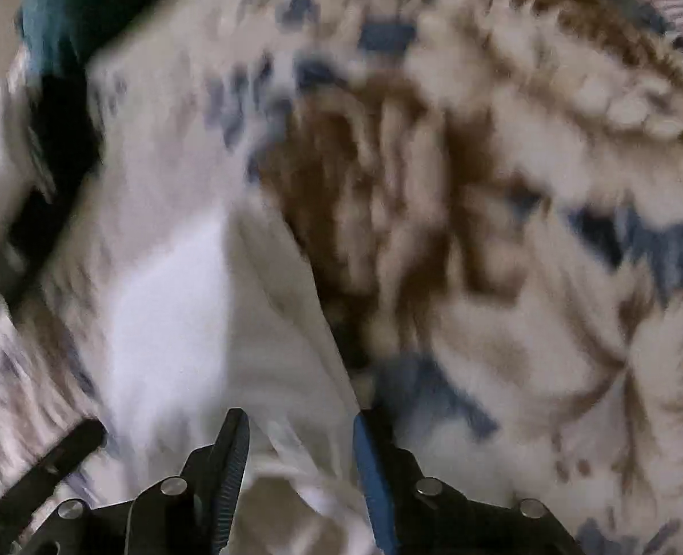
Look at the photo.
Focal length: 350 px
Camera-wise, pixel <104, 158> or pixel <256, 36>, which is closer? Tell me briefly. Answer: Pixel <256, 36>, I think.
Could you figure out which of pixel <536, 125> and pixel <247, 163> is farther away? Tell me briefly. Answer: The more distant is pixel <247, 163>.
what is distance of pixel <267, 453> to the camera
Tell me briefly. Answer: Close to 16 cm.
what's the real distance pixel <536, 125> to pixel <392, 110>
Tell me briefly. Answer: 8 cm or so.
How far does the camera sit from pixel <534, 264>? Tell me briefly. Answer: Its depth is about 15 cm.
